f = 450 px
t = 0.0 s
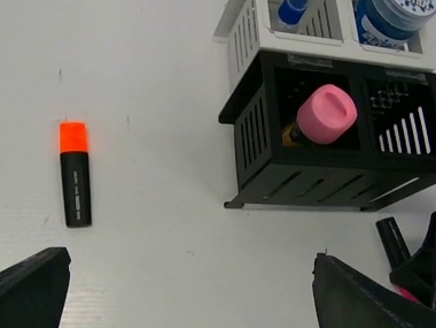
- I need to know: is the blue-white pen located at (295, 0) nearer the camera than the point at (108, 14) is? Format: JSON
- {"value": true}
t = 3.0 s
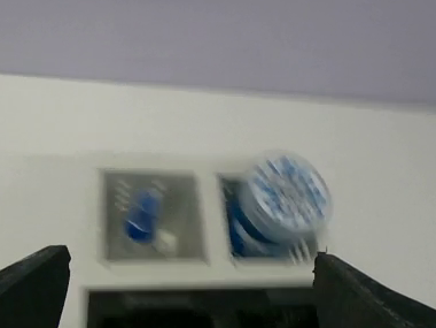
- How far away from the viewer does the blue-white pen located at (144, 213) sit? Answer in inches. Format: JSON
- {"value_in": 12.3}
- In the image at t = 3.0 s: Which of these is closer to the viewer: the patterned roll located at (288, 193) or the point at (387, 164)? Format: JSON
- {"value": "patterned roll located at (288, 193)"}
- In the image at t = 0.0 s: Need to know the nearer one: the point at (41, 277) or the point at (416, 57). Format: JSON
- {"value": "point at (41, 277)"}
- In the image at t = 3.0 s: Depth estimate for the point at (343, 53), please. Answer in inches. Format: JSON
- {"value_in": 22.9}
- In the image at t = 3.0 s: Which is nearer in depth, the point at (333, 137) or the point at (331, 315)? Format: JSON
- {"value": "point at (331, 315)"}
